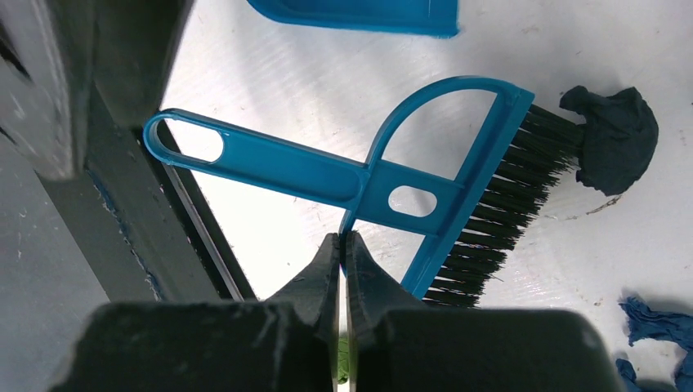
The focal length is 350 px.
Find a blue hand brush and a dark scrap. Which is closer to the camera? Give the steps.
Blue hand brush: at (384, 184), depth ≈ 13.5 cm
Dark scrap: at (613, 139), depth ≈ 15.8 cm
Compare the depths: 13.5 < 15.8
Closer: blue hand brush
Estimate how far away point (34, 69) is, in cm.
8.8
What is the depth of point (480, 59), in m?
0.175
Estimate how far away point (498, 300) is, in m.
0.207
